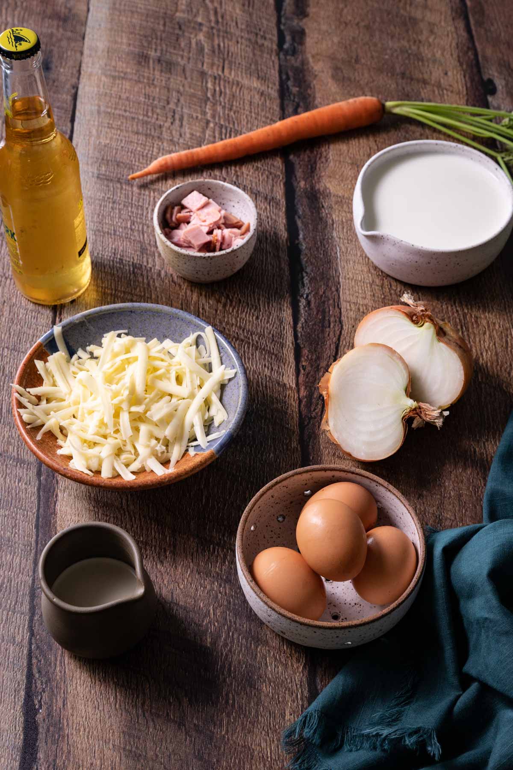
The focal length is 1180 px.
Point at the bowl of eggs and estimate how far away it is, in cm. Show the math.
Location: (329, 556)
Opposite edges: (237, 536), (421, 576)
Size in pixels = √((421 - 237)² + (576 - 536)²) = 188 px
Real size ≈ 11.4 cm
Distance from the camera = focal length · real size / size in pixels = 1180 · 11.4 / 188 = 71.6 cm
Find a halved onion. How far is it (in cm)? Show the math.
Location: (371, 404)
Opposite edges: (358, 348), (384, 457)
Size in pixels = √((384 - 358)² + (457 - 348)²) = 112 px
Real size ≈ 7.6 cm
Distance from the camera = focal length · real size / size in pixels = 1180 · 7.6 / 112 = 80.1 cm
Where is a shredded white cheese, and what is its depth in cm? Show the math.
Location: (128, 402)
Opposite edges: (22, 414), (234, 374)
Size in pixels = √((234 - 22)² + (414 - 374)²) = 216 px
Real size ≈ 14.4 cm
Distance from the camera = focal length · real size / size in pixels = 1180 · 14.4 / 216 = 78.7 cm
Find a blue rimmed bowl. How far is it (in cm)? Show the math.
Location: (145, 328)
Opposite edges: (16, 379), (247, 390)
Size in pixels = √((247 - 16)² + (390 - 379)²) = 231 px
Real size ≈ 15.9 cm
Distance from the camera = focal length · real size / size in pixels = 1180 · 15.9 / 231 = 81.2 cm
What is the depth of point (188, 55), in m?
1.073
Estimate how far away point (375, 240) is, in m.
0.892
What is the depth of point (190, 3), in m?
1.116
